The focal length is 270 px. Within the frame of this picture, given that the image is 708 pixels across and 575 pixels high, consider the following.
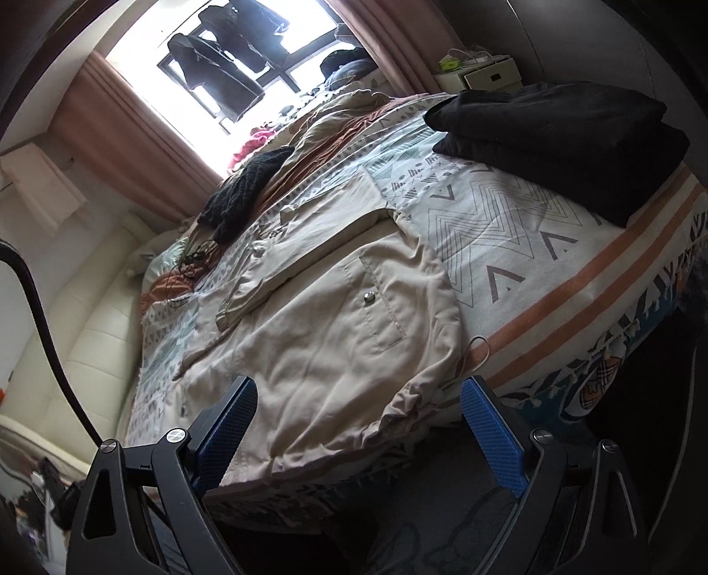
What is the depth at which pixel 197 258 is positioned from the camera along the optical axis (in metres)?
1.113

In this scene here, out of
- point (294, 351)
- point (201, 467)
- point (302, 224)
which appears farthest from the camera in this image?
point (302, 224)

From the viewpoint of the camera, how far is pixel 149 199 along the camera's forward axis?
4.781 ft

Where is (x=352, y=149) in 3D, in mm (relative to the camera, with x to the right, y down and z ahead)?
(-15, -528, 813)

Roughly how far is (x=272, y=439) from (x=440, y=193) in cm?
40.6

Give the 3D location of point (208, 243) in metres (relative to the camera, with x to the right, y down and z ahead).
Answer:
(-0.699, -0.297, 1.130)

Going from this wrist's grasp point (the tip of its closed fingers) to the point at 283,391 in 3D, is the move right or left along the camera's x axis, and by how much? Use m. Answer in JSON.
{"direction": "left", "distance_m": 0.088}

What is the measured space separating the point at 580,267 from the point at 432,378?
17.9 cm

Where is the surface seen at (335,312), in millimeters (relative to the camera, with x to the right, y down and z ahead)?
(-26, 8, 341)

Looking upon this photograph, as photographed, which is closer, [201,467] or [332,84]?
[201,467]

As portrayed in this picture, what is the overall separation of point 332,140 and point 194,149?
108.9cm

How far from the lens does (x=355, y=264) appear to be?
0.380m

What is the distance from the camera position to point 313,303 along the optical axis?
1.198 ft

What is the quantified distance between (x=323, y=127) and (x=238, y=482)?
127.0cm

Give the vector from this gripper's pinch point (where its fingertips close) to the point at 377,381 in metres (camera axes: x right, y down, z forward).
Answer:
(0.019, 0.034, 0.116)

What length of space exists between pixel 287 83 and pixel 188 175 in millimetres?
1369

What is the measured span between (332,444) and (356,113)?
4.260ft

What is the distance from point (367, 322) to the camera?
0.314 meters

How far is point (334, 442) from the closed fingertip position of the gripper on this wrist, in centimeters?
13.0

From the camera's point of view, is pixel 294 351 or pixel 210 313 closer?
pixel 294 351

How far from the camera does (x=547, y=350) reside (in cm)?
18.4

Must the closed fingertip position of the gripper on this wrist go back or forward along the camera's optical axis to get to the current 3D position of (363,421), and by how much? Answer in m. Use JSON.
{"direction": "forward", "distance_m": 0.097}

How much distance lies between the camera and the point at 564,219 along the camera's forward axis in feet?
0.746

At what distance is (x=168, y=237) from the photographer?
58.36 inches

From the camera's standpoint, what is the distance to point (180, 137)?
1251 millimetres

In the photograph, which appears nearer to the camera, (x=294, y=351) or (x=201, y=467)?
(x=201, y=467)

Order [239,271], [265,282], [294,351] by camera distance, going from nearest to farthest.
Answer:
1. [294,351]
2. [265,282]
3. [239,271]
